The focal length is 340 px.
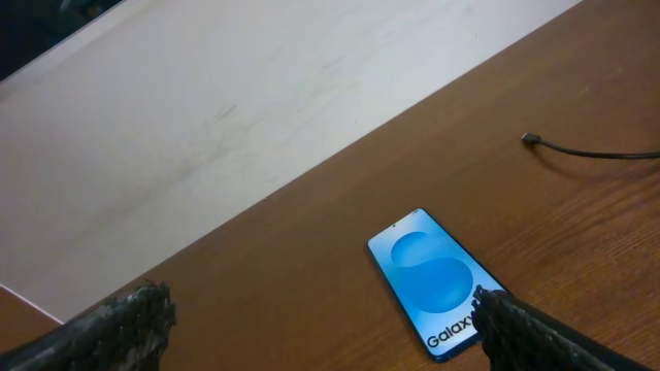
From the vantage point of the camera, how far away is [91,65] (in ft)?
1.660

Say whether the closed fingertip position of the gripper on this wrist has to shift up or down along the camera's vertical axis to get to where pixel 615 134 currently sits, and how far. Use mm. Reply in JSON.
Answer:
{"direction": "up", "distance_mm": 85}

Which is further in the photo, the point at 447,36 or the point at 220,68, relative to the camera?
the point at 447,36

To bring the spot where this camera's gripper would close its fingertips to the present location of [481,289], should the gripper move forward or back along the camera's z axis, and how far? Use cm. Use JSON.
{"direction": "forward", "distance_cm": 16.4}

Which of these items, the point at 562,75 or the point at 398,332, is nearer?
the point at 398,332

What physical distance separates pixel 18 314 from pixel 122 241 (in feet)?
0.747

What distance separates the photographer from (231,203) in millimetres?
645

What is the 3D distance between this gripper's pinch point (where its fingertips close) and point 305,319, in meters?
0.270

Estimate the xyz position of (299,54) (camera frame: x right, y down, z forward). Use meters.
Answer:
(-0.051, -0.222, 0.559)

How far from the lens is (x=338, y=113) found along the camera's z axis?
24.22 inches

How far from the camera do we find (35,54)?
49.6 centimetres

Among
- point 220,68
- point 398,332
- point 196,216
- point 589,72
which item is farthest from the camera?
point 196,216

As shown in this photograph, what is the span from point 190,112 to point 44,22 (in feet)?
0.754

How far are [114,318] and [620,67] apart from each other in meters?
0.547

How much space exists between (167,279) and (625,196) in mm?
638

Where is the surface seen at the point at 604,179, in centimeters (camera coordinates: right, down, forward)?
(24.1, -0.6, 29.0)

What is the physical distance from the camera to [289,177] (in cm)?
64.7

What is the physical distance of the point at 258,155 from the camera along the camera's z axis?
2.021 ft

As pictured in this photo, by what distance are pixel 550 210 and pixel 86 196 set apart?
690mm

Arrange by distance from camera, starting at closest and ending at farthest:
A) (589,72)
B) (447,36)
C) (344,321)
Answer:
(344,321) < (589,72) < (447,36)

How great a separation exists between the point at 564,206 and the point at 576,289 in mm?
85

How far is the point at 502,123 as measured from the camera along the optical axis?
0.439 m

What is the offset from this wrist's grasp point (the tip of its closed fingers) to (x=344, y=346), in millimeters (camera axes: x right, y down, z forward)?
(14, 108, 199)

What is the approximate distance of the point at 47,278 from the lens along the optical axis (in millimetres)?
633

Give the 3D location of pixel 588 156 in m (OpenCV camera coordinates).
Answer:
(0.249, -0.029, 0.319)

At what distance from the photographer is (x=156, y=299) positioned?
88 mm
